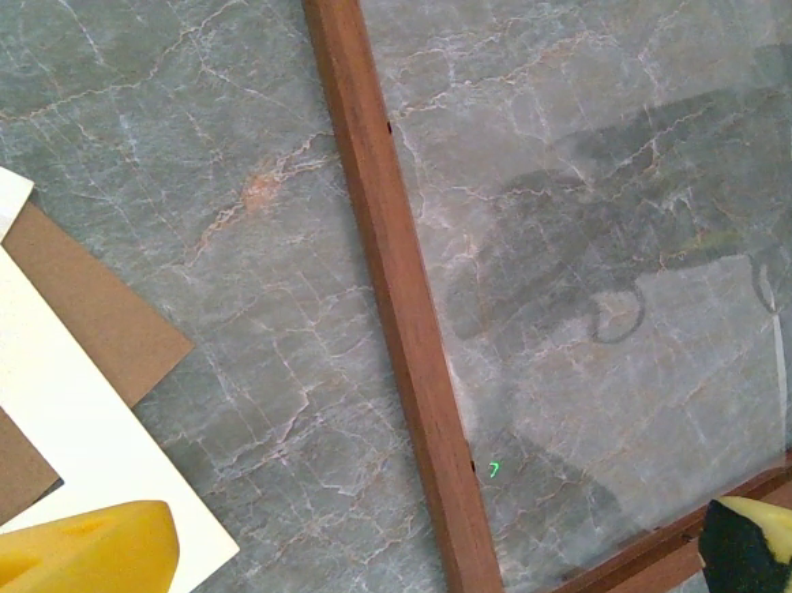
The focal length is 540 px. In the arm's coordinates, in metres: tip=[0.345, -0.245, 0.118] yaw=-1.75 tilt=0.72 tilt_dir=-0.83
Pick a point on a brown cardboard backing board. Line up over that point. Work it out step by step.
Brown cardboard backing board: at (131, 344)
Where the gripper would land: (299, 456)
Error right in the image ≈ -0.053 m
Error up in the image ≈ 0.038 m
Image right, in the arm's axes = (cos(yaw), sin(yaw)) = (cos(-1.75), sin(-1.75)) = (-0.178, -0.984)
Image up, in the arm's axes = (-sin(yaw), cos(yaw)) = (0.984, -0.178)
Move = error right * image right + error up * image up = -0.053 * (-0.178, -0.984) + 0.038 * (0.984, -0.178) = (0.047, 0.045) m
New position = tip + move = (0.345, -0.245) + (0.047, 0.045) = (0.392, -0.200) m
Length of the move = sqrt(0.047^2 + 0.045^2) = 0.065 m
Lined up before the move (within 0.02 m)? 0.065 >= 0.02, so no
